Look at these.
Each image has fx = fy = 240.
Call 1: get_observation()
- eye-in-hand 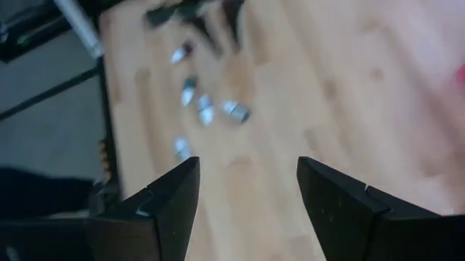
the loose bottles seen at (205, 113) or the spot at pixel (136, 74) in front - the loose bottles seen at (205, 113)
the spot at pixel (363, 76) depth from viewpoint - 345 millimetres
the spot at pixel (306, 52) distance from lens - 377 millimetres
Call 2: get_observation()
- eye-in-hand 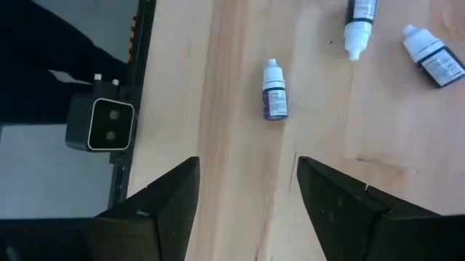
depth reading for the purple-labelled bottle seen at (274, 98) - 179 millimetres
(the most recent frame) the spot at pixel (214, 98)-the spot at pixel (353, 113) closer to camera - the spot at pixel (353, 113)
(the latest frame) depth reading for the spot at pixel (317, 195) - 91 millimetres
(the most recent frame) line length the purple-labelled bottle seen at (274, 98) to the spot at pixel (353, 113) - 61 millimetres
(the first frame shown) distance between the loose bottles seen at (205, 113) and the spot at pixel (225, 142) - 61 millimetres
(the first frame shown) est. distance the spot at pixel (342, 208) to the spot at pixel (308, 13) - 397 millimetres
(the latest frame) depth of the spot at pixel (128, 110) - 214 millimetres
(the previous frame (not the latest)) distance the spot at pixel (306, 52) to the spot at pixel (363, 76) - 92 millimetres
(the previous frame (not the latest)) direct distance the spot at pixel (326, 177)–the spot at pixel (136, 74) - 452 millimetres
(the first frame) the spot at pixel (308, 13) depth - 392 millimetres
